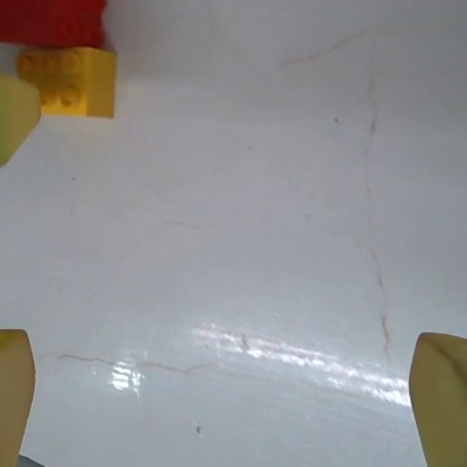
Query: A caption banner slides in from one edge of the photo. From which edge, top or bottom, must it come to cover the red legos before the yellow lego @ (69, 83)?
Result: Top
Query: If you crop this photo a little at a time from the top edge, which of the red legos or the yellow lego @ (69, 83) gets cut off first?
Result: The red legos
